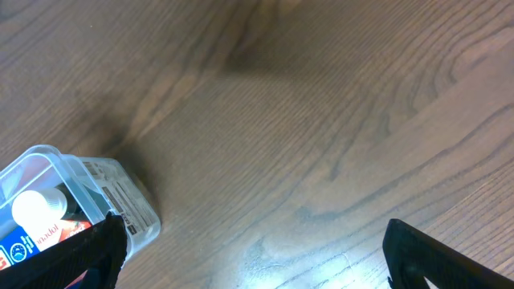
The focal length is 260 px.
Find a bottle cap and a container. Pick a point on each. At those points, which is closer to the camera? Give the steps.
Bottle cap: pixel (40, 205), depth ≈ 19.9 cm
Container: pixel (97, 181), depth ≈ 24.6 cm
Depths: 19.9 < 24.6
Answer: bottle cap
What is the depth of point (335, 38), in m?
0.286
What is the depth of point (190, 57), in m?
0.305
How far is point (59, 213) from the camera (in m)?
0.209
